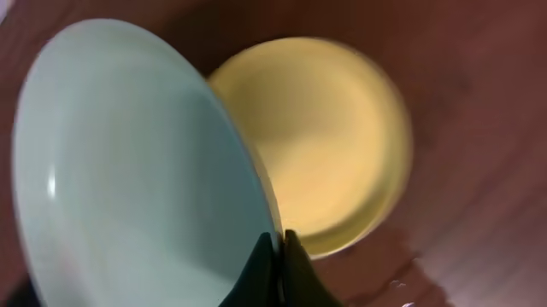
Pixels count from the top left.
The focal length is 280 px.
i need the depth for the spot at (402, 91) 23.7 centimetres.
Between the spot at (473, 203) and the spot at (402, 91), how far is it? 10.5 centimetres.
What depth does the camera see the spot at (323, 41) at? 25.6 centimetres.
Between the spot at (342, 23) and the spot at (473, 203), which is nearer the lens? The spot at (473, 203).
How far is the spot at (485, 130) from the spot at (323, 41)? 15.4 centimetres.
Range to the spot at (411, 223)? 22.6 centimetres.
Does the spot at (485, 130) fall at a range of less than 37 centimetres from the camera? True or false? True.
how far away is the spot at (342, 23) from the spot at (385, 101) 8.5 centimetres.
